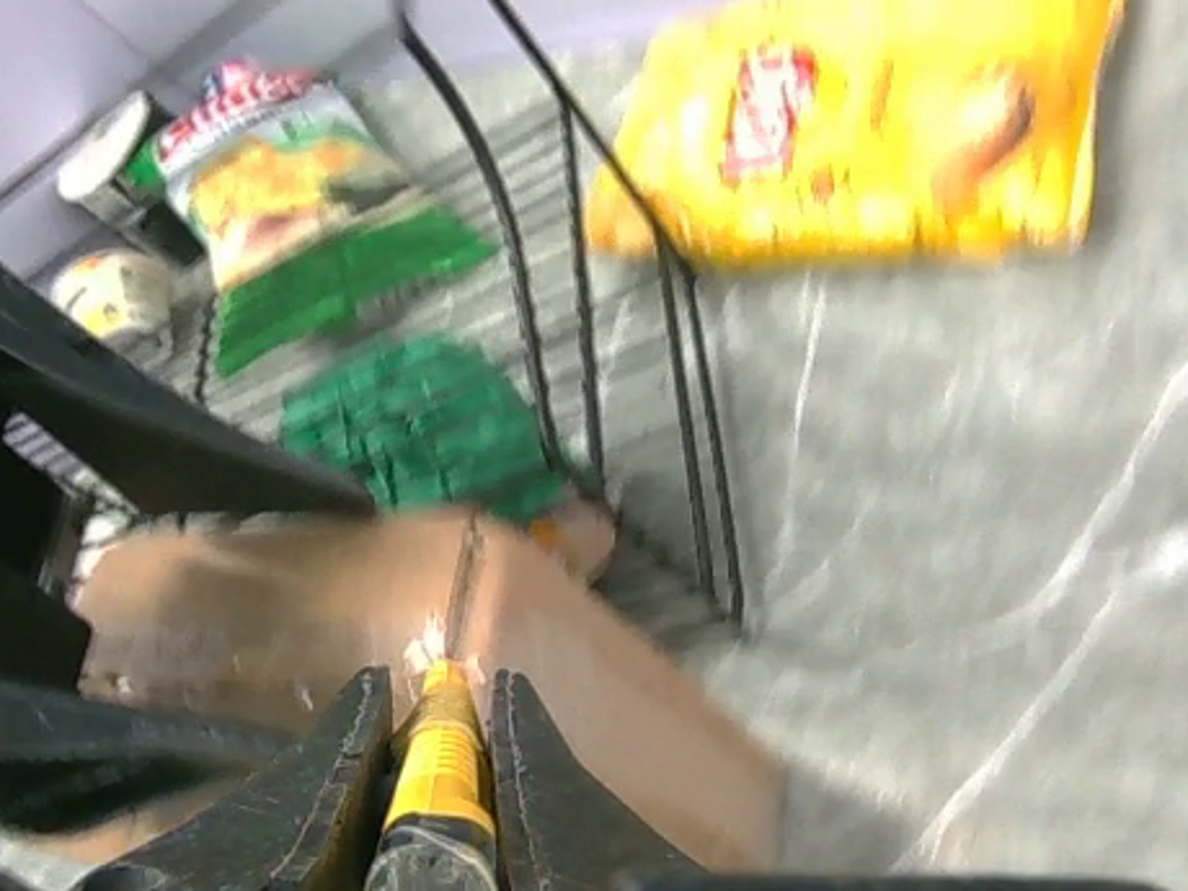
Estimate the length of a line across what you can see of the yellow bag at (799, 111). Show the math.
True span ~ 23.1 cm
Edge pixels: (625, 119), (1094, 100)
Span in pixels = sqrt((1094 - 625)**2 + (119 - 100)**2) = 469 px
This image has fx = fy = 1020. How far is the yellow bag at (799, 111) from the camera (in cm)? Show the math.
Distance from the camera = focal length * true span / span in pixels = 1020 * 23.1 / 469 = 50.2 cm
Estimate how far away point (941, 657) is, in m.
0.39
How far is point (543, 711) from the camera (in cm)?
12.4
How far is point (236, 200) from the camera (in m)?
0.61
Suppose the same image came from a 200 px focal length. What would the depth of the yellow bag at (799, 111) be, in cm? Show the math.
Distance from the camera = focal length * true span / span in pixels = 200 * 23.1 / 469 = 9.9 cm
